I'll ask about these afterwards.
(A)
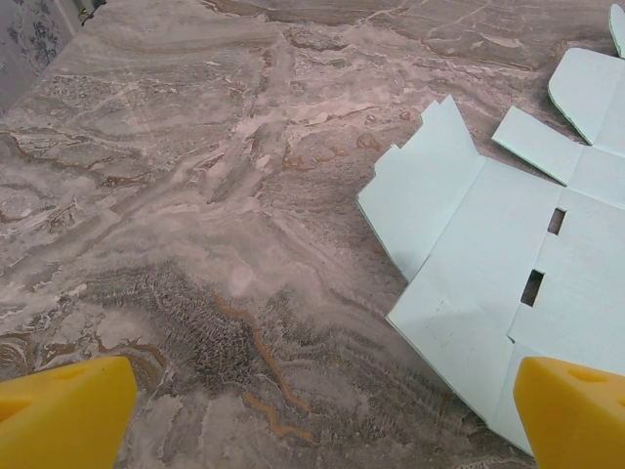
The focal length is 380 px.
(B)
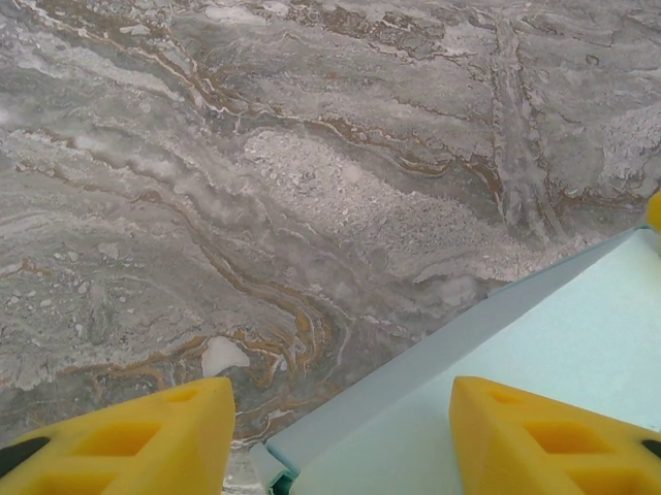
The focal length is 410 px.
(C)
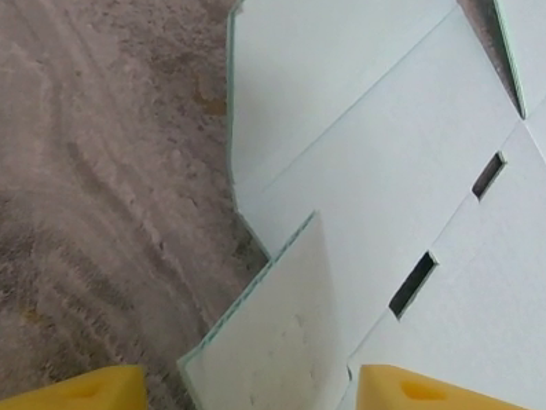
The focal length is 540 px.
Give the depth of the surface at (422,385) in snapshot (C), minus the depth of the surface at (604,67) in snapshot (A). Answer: -17.1 centimetres
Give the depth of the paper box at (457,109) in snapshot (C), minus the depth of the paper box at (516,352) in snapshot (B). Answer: 4.1 centimetres
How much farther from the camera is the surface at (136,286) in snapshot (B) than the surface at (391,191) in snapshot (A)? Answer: 3.6 centimetres
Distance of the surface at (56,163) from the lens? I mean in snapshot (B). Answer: 20.5 centimetres
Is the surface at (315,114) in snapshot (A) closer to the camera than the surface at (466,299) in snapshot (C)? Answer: no
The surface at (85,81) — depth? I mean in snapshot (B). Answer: 22.5 centimetres
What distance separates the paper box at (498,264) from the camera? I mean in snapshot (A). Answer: 17.2 centimetres
